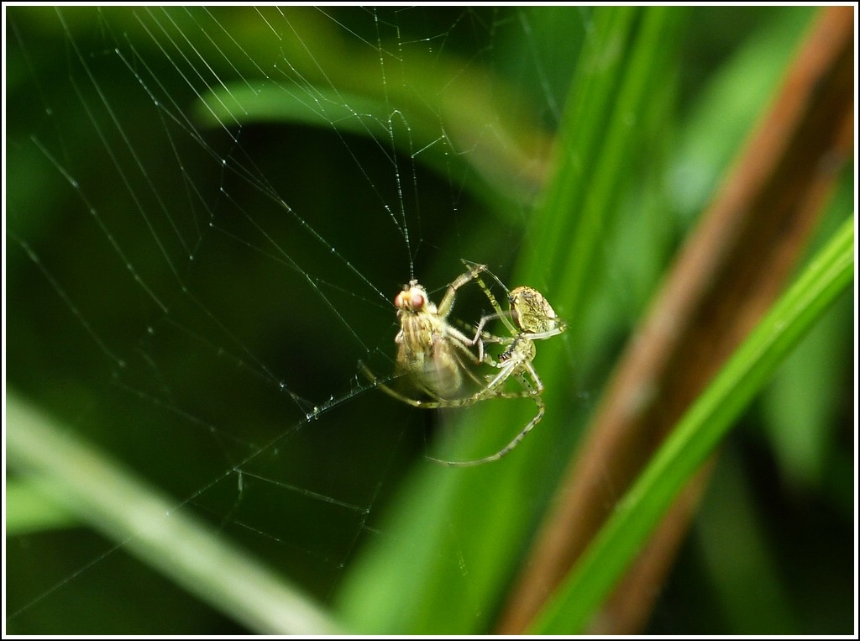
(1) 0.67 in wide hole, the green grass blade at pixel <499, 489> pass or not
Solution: yes
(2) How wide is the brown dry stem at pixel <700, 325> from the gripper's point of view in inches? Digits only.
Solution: 0.2
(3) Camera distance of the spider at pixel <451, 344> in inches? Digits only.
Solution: 3.2
